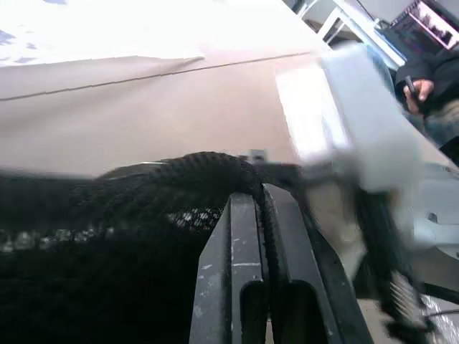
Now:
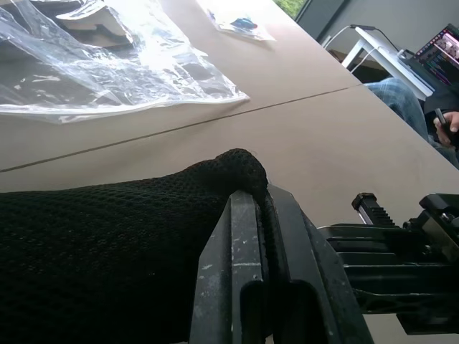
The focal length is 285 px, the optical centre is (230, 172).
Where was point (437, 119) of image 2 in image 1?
[406, 87]
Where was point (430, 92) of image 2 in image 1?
[403, 62]
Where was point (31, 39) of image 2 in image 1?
out of view
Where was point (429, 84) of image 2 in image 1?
[402, 53]
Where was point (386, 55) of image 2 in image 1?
[362, 25]
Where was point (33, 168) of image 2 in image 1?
out of view
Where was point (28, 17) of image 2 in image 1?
out of view
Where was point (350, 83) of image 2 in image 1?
[318, 47]
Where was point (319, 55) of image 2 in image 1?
[287, 18]
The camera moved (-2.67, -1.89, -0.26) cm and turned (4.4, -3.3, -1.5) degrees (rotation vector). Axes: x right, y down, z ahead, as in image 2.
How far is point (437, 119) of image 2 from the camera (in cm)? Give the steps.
Match in image 1: (406, 87)
Lens distortion: small
Without the rotation = (406, 87) rotated by (-4.4, 3.3, 1.5) degrees = (428, 112)
Parallax in x = 428 - 437 = -9 px, too small to triangulate
Depth by eye ≈ 84.7 cm
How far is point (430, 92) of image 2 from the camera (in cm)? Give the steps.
Match in image 1: (403, 62)
Lens distortion: small
Without the rotation = (403, 62) rotated by (-4.4, 3.3, 1.5) degrees = (424, 88)
Parallax in x = 424 - 430 = -6 px, too small to triangulate
Depth by eye ≈ 111.1 cm
